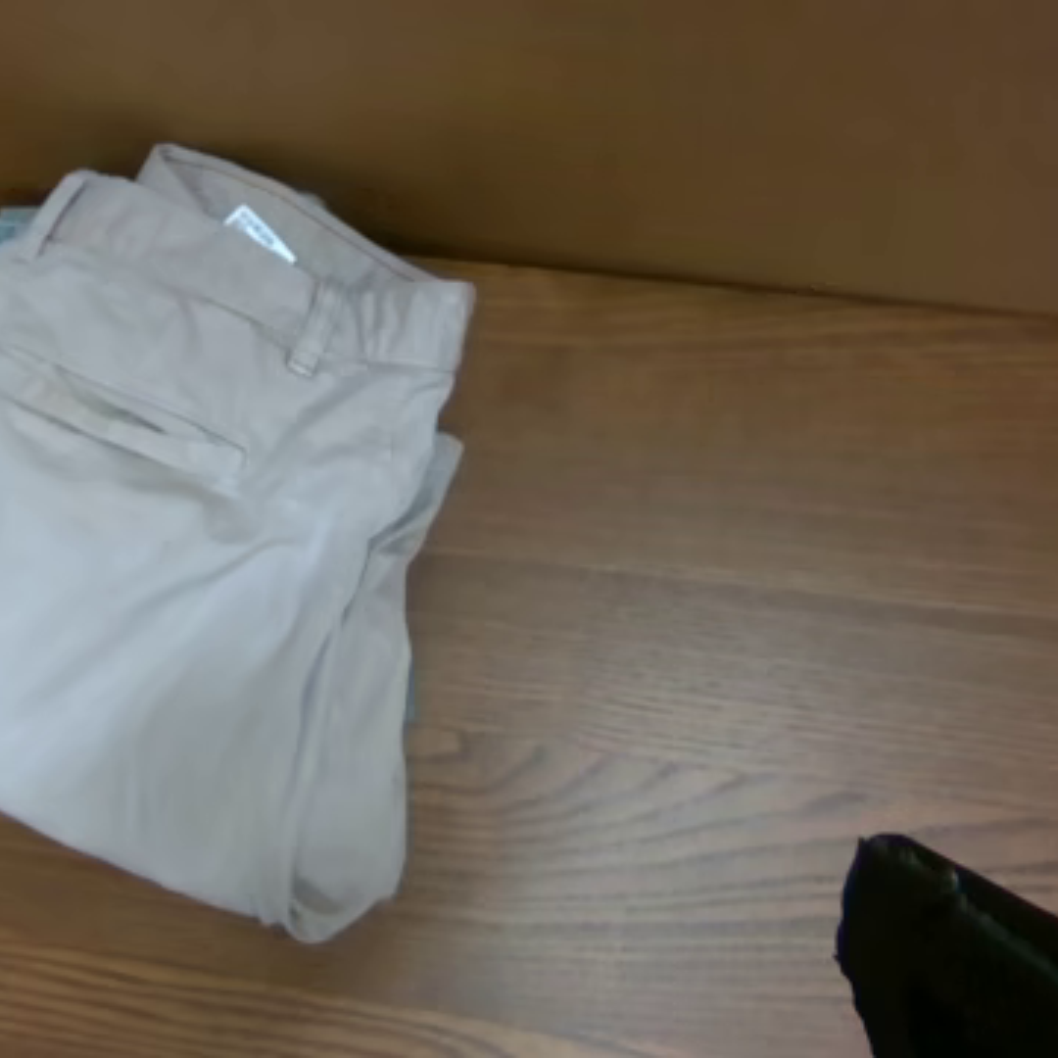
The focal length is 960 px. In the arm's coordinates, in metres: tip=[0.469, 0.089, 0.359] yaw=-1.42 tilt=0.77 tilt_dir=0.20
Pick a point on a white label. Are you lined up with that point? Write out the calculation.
White label: at (245, 218)
Going straight down, the gripper lands at: (419, 844)
Gap right in the image ≈ -0.082 m
Gap up in the image ≈ 0.277 m
Image right, in the arm's axes = (cos(yaw), sin(yaw)) = (cos(-1.42), sin(-1.42)) = (0.150, -0.989)
Image up, in the arm's axes = (-sin(yaw), cos(yaw)) = (0.989, 0.150)
Move = gap right × image right + gap up × image up = -0.082 × (0.150, -0.989) + 0.277 × (0.989, 0.150) = (0.262, 0.123) m
New position = tip + move = (0.469, 0.089) + (0.262, 0.123) = (0.731, 0.212) m
Length of the move = √(0.262² + 0.123²) = 0.289 m
Lined up (within 0.02 m)? 0.289 ≥ 0.02, so no
